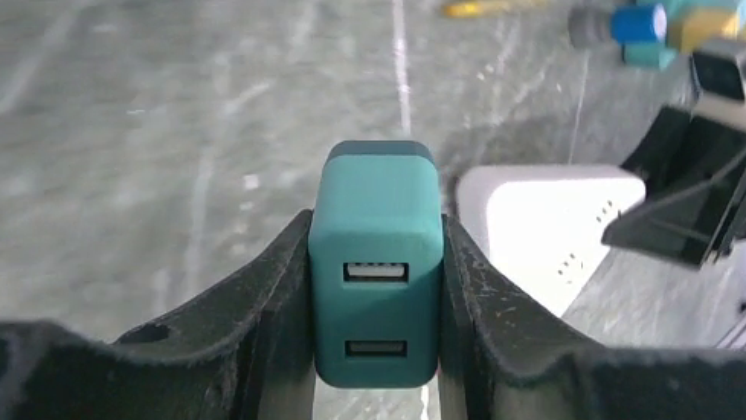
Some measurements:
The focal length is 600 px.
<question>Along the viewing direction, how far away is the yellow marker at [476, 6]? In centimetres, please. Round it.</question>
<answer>36cm.</answer>
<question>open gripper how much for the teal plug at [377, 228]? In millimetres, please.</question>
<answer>24mm.</answer>
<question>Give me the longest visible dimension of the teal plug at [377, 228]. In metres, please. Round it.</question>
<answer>0.06m.</answer>
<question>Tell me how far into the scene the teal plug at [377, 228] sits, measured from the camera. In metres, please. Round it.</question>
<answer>0.11m.</answer>
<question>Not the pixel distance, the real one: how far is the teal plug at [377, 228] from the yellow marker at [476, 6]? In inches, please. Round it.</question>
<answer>11in.</answer>
